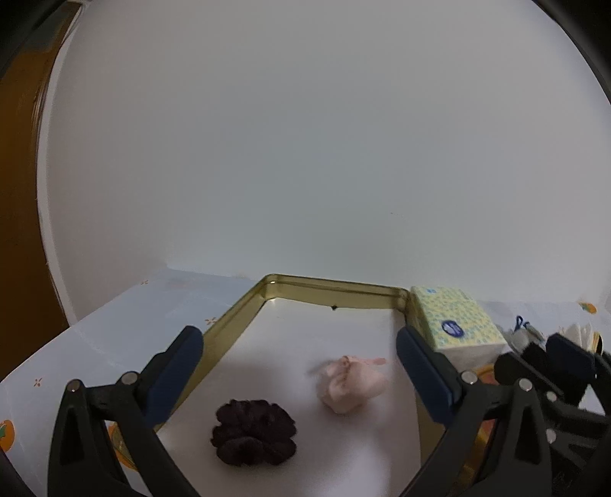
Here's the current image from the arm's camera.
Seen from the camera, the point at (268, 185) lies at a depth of 345mm.
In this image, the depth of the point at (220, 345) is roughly 214mm.
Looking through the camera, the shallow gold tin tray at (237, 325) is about 246mm away.
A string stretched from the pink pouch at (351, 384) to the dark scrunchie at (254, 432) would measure 78mm.
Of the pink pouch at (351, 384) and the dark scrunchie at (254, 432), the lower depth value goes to the dark scrunchie.
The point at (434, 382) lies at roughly 66mm from the camera.
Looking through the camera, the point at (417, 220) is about 310mm away.
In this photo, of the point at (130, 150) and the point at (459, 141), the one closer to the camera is the point at (459, 141).
